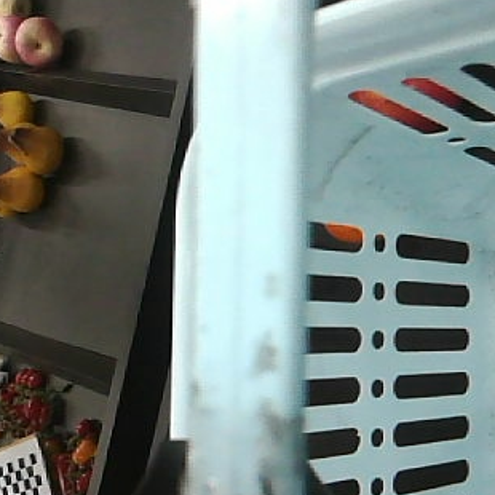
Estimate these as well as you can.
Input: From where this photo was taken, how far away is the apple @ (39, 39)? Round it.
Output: 50 in
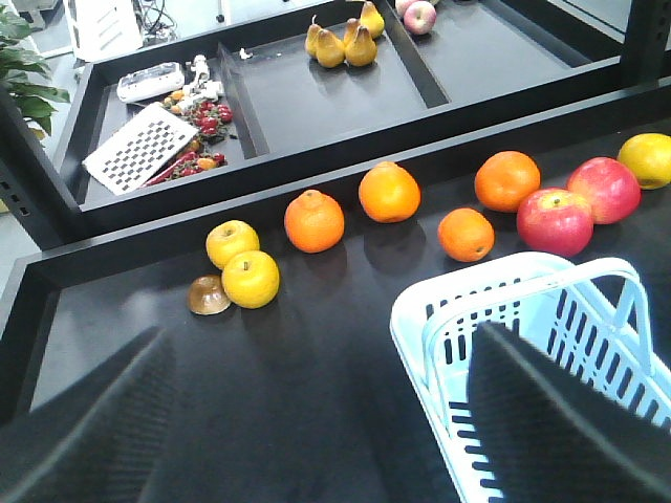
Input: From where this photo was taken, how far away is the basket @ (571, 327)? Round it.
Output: 21 in
